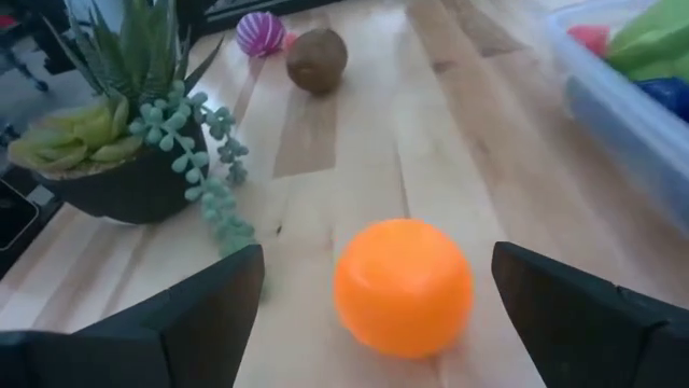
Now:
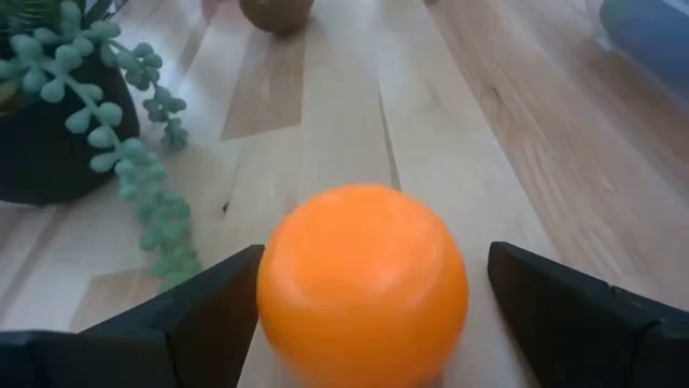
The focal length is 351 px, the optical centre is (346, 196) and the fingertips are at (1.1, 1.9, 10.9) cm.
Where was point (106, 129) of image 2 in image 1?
[196, 170]
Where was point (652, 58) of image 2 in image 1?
[597, 128]
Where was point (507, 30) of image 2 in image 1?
[496, 97]
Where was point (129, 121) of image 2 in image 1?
[205, 162]
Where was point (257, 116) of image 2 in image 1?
[300, 160]
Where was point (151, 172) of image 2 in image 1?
[226, 201]
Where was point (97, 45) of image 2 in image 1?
[192, 109]
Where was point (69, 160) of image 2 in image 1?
[166, 190]
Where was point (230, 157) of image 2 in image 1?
[281, 192]
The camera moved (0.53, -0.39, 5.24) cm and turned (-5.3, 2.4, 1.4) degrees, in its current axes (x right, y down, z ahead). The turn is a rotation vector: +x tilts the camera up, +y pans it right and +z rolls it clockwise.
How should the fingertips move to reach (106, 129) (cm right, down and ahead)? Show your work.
In image 1: (196, 170)
Lens distortion: small
Corrected for the turn = (196, 170) rotated by (5.3, -2.4, -1.4) degrees = (176, 140)
Disparity in x = 176 - 106 = 70 px
Pixels from centre = 176 - 346 = -170 px
Depth = (focal length * move right - pixels from centre * move ahead) / disparity = (351 * 0.53 - (-170) * 5.24) / 70 = (186.03 - (-890.8)) / 70 = 1076.83 / 70 = 15.4 cm
Right of the camera ≈ -10.7 cm
Down from the camera ≈ -3.0 cm
From the fingertips = (right, down, depth) - fingertips = (-10.7, -3.0, 15.4) - (1.1, 1.9, 10.9) = (-11.8, -4.9, 4.5) cm
Between the fingers? no
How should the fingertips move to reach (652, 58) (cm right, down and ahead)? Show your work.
In image 1: (597, 128)
Lens distortion: small
Corrected for the turn = (597, 128) rotated by (5.3, -2.4, -1.4) degrees = (579, 90)
Disparity in x = 579 - 652 = -73 px
Pixels from centre = 579 - 346 = 233 px
Depth = (focal length * move right - pixels from centre * move ahead) / disparity = (351 * 0.53 - 233 * 5.24) / (-73) = (186.03 - 1220.92) / (-73) = -1034.89 / (-73) = 14.2 cm
Right of the camera ≈ 12.6 cm
Down from the camera ≈ -5.6 cm
From the fingertips = (right, down, depth) - fingertips = (12.6, -5.6, 14.2) - (1.1, 1.9, 10.9) = (11.5, -7.5, 3.3) cm
Between the fingers? no
